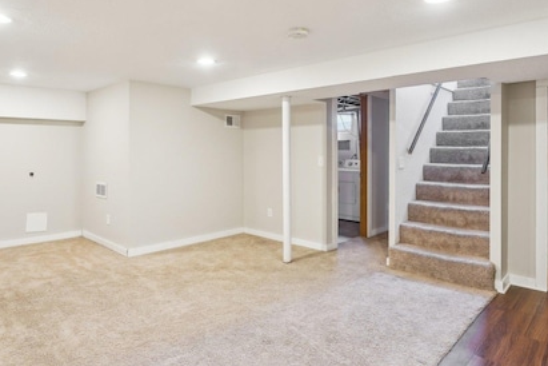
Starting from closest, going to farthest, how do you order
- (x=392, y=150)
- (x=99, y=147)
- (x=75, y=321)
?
(x=75, y=321) → (x=392, y=150) → (x=99, y=147)

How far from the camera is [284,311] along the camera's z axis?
11.2 ft

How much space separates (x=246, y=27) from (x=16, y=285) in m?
3.54

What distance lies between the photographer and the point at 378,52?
3.48m

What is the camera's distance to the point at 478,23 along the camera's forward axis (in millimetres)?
2745

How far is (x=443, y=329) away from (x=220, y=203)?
3785 millimetres

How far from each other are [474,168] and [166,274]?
3964mm

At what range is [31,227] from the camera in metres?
5.76

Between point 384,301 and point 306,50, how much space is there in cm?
241

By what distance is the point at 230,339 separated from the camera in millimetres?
2926

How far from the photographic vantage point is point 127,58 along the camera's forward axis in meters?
3.76

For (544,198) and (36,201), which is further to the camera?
(36,201)

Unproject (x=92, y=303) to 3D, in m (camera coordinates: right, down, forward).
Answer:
(-1.65, 1.09, 3.59)

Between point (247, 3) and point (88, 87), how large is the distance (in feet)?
13.2

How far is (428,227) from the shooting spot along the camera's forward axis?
458 centimetres

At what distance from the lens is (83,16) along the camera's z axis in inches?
102

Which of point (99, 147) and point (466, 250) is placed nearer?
point (466, 250)

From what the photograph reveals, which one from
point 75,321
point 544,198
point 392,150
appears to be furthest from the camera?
point 392,150

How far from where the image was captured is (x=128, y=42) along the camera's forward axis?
10.5 feet

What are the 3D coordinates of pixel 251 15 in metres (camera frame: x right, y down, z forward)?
(-0.16, -1.16, 2.59)

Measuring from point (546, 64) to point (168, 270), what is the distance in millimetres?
4157

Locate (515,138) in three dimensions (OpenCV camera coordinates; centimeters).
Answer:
(248, -47, 400)

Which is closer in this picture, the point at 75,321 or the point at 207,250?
the point at 75,321
